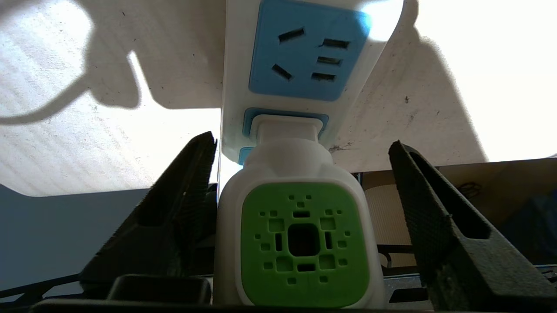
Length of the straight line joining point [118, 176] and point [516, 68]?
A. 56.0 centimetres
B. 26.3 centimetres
B
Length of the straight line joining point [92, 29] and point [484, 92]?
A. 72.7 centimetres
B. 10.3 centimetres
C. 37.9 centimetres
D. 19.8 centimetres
D
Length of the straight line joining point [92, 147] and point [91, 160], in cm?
1.9 centimetres.
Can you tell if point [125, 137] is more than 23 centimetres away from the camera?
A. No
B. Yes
A
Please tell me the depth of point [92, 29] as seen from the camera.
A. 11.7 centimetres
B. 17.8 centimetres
A
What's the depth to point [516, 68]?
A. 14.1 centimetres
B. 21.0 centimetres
A
